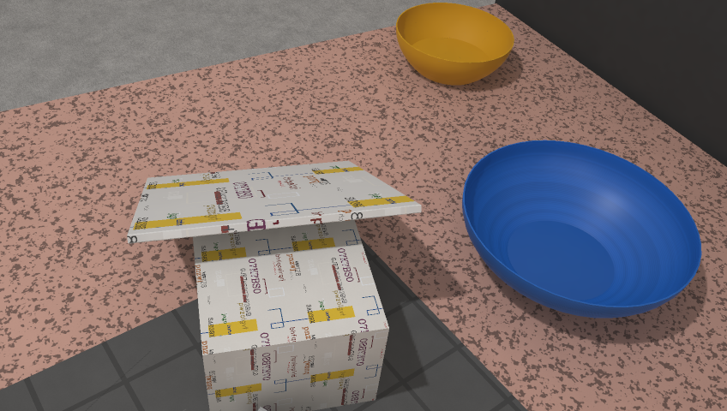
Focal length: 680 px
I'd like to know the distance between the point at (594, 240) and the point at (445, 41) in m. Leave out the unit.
0.30
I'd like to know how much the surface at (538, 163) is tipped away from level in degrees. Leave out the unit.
57
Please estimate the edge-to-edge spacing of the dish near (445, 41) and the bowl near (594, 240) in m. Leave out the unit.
0.13
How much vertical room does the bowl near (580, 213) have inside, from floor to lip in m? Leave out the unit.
0.05
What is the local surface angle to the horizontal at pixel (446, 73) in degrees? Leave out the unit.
64
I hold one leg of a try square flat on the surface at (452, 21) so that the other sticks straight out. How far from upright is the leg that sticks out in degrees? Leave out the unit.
62
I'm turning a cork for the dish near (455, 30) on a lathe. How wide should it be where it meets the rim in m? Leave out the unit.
0.12
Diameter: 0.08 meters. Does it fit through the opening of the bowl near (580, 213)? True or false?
true
